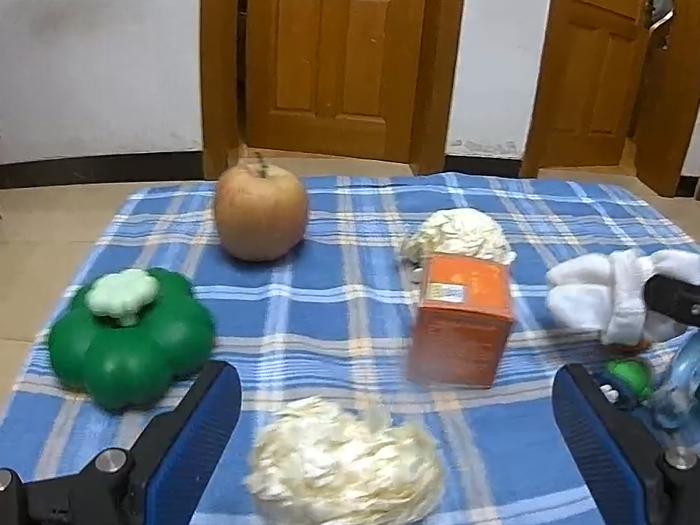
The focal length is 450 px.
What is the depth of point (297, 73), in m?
1.88
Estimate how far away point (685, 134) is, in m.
1.97
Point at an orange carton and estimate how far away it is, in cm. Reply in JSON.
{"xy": [465, 301], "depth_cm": 20.2}
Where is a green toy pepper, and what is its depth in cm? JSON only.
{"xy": [132, 330], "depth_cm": 18.9}
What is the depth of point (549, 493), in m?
0.16
